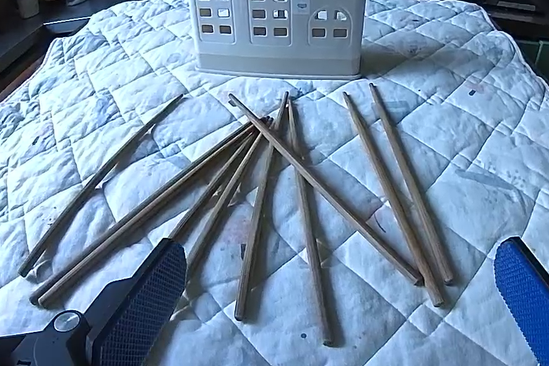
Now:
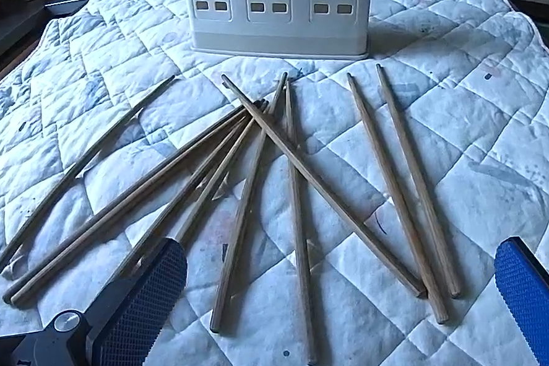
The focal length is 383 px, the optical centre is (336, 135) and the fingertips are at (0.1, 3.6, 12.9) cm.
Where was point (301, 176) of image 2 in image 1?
[307, 183]
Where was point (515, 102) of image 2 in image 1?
[497, 115]
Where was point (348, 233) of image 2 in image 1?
[352, 232]
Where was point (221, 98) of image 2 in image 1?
[228, 115]
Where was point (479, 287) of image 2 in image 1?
[468, 276]
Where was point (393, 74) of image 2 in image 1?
[385, 92]
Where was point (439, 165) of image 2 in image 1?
[429, 172]
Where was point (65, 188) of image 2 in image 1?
[85, 198]
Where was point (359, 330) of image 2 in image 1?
[366, 313]
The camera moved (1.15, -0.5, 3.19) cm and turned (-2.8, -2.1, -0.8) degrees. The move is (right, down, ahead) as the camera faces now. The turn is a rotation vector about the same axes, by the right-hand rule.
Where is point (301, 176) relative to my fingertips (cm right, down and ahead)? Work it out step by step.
Same point in image 1: (307, 183)
Lens distortion: small
Without the rotation = (307, 183) rotated by (2.8, 2.1, 0.8) degrees = (321, 164)
Disparity in x = 321 - 301 = 20 px
Pixels from centre = 321 - 336 = -15 px
Depth = (focal length × move right - pixels from centre × move ahead) / disparity = (383 × 1.15 - (-15) × 3.19) / 20 = (440.45 - (-47.85)) / 20 = 488.3 / 20 = 24.4 cm
Right of the camera = (x - centre x) × depth / focal length = (301 - 336) × 24.4 / 383 = -2.2 cm
Down from the camera = (y - centre y) × depth / focal length = (176 - 135) × 24.4 / 383 = 2.6 cm
Offset = (right, down, depth) - fingertips = (-2.2, 2.6, 24.4) - (0.1, 3.6, 12.9) = (-2.3, -1.0, 11.5) cm
Between the fingers? no
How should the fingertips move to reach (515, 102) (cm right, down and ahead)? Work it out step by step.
Same point in image 1: (497, 115)
Lens distortion: too large to triangulate
Depth by eye ≈ 32.8 cm
Right of the camera ≈ 16.7 cm
Down from the camera ≈ -3.0 cm
Offset = (right, down, depth) - fingertips = (16.7, -3.0, 32.8) - (0.1, 3.6, 12.9) = (16.6, -6.6, 19.9) cm
Between the fingers? no
